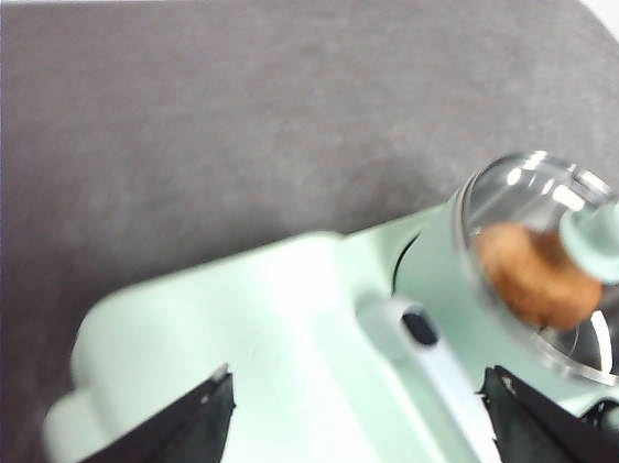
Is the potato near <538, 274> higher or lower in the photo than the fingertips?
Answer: higher
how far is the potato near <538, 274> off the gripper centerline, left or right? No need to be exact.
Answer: 0.10 metres to the right
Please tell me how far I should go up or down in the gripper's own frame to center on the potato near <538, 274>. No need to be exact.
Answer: 0.04 metres down
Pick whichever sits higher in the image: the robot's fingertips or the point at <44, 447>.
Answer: the robot's fingertips
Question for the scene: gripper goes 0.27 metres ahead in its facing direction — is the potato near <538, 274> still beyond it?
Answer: no
